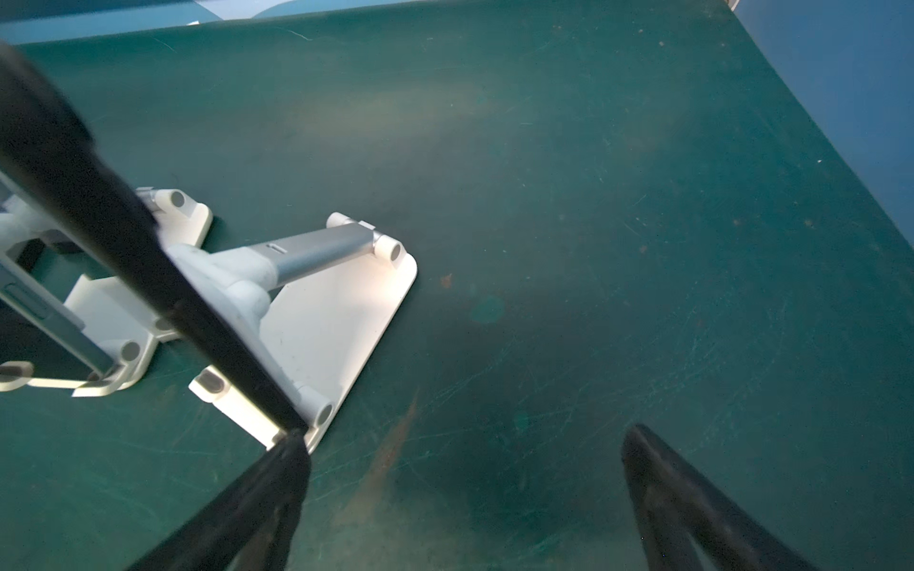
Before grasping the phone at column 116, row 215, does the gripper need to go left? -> Yes.
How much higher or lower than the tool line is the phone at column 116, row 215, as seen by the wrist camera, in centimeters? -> Up 6.8 centimeters.
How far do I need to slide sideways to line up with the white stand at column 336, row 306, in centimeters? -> Left 6.9 centimeters.
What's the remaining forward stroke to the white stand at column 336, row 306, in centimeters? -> 9.2 centimeters.
